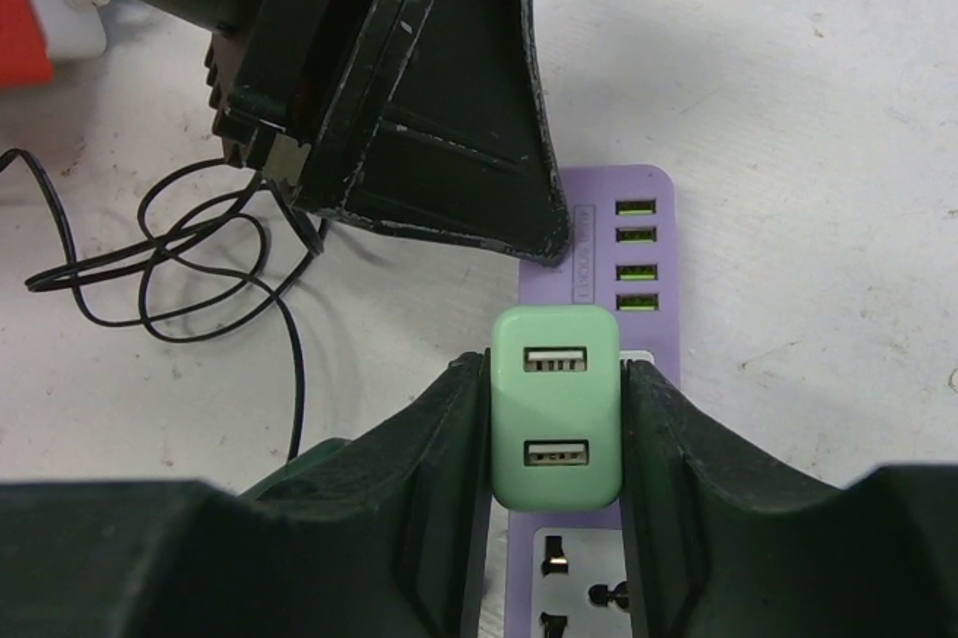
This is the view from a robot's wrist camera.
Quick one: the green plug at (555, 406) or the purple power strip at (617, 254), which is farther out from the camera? the purple power strip
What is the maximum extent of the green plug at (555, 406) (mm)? ~39 mm
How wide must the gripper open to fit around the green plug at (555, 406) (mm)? ~25 mm
